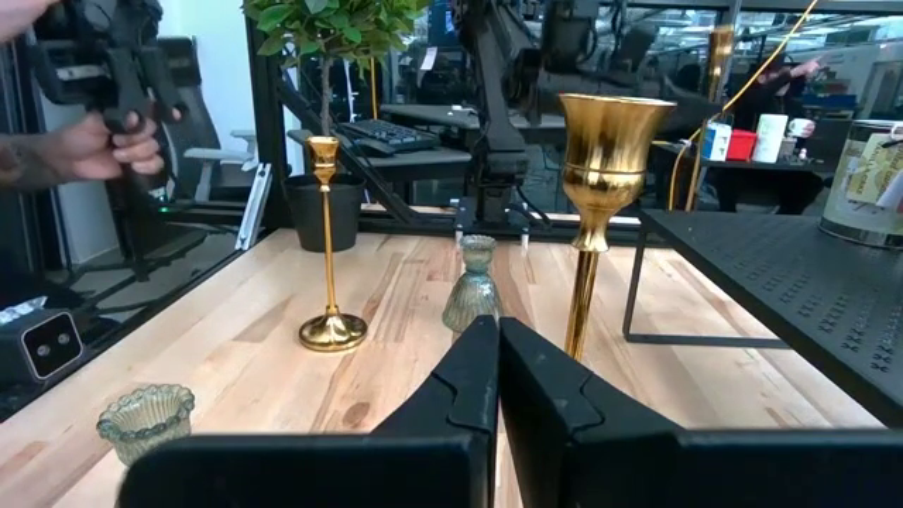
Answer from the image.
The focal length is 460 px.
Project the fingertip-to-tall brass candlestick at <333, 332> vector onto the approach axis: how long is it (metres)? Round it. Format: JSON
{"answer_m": 0.30}
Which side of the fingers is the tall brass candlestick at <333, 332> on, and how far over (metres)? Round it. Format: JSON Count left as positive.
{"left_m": 0.14}
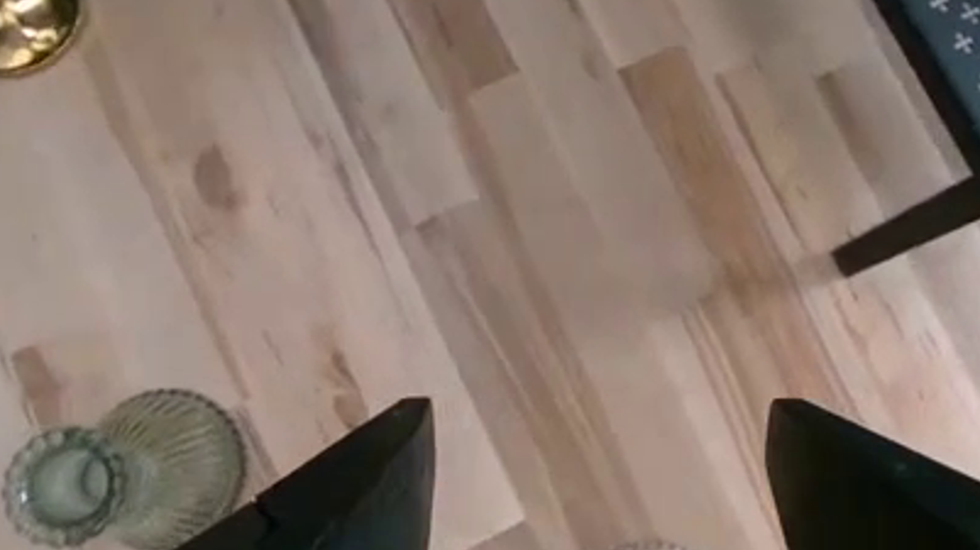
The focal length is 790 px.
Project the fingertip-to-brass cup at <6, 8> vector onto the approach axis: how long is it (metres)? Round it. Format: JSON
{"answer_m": 0.29}
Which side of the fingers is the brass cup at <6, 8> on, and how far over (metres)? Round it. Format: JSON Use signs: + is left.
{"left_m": 0.26}
